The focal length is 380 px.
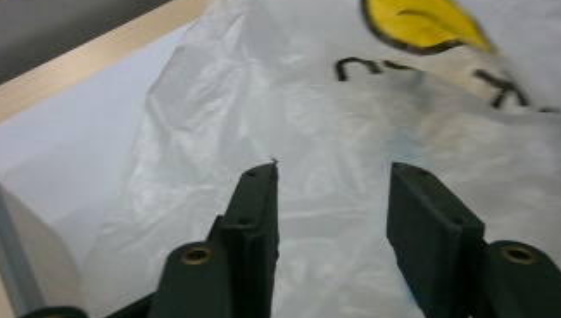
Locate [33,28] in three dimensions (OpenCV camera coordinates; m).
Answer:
(-1.166, -0.617, 1.854)

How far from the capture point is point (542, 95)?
0.876ft

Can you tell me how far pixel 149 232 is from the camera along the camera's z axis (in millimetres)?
250

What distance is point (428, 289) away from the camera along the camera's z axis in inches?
3.00

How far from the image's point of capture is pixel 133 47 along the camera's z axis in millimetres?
409

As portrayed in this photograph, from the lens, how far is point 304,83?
0.30m

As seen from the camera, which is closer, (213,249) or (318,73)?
(213,249)

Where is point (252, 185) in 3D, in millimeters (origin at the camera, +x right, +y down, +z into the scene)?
(-7, 7, 94)

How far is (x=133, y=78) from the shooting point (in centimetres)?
35.2

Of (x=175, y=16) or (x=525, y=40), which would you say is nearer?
(x=525, y=40)

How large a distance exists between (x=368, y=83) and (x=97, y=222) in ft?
0.71

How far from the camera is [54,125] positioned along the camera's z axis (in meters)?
0.33

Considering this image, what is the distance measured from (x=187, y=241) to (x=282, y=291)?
71 mm

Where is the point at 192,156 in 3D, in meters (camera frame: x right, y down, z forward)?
(-0.065, -0.002, 0.284)

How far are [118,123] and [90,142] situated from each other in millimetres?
26

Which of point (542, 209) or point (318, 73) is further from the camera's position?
point (318, 73)

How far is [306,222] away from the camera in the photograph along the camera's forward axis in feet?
0.77

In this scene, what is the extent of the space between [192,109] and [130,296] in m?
0.15

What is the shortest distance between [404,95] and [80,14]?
203.0 centimetres

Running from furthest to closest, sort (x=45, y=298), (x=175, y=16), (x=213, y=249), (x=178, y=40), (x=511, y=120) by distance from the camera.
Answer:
1. (x=175, y=16)
2. (x=178, y=40)
3. (x=511, y=120)
4. (x=45, y=298)
5. (x=213, y=249)

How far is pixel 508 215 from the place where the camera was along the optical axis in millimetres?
216

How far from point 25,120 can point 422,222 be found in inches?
14.35

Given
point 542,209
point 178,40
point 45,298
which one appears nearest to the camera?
point 45,298
